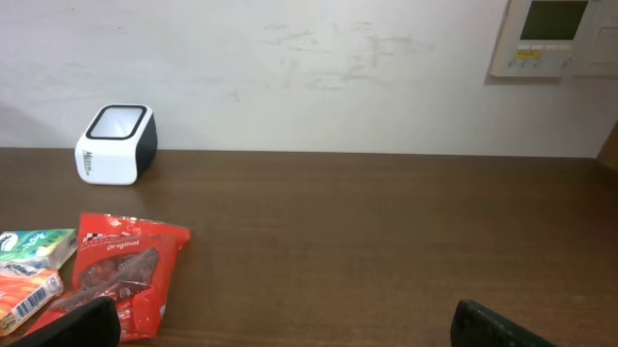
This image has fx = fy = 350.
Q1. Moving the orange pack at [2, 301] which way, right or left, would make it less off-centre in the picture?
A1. right

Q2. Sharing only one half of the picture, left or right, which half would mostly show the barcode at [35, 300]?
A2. left

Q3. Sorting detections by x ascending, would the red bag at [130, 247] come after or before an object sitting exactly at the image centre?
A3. before

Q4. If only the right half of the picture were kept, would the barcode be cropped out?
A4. yes

